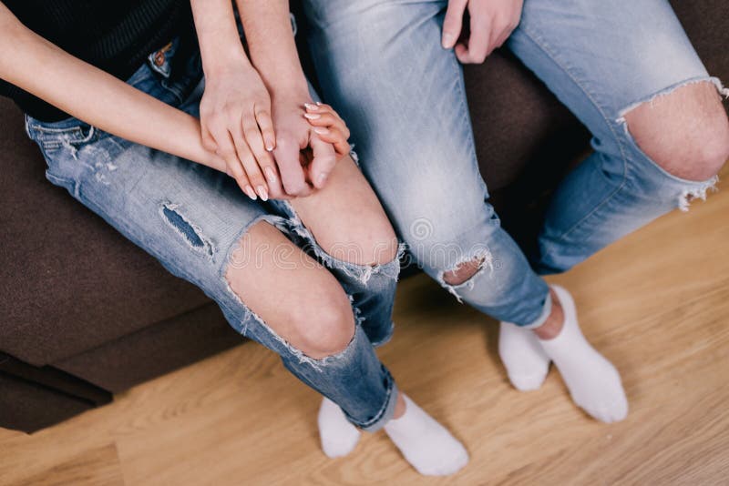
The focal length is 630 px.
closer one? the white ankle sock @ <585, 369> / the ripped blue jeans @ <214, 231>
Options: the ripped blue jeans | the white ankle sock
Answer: the ripped blue jeans
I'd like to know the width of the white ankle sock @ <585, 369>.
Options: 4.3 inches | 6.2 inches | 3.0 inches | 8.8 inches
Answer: 3.0 inches
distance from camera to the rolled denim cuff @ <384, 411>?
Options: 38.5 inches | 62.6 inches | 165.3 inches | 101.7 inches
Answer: 38.5 inches
